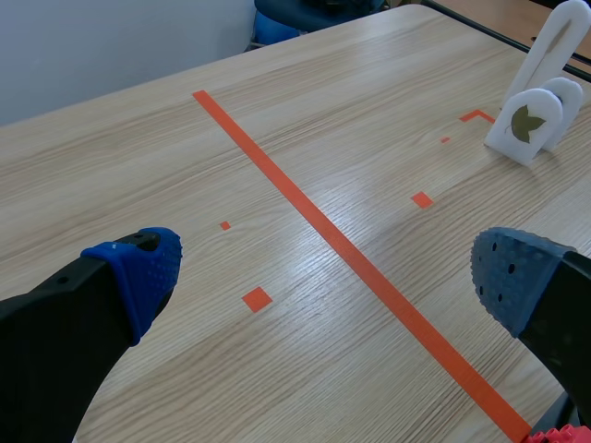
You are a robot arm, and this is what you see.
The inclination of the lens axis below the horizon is 52°.
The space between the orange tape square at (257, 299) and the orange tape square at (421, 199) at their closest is 199 mm.
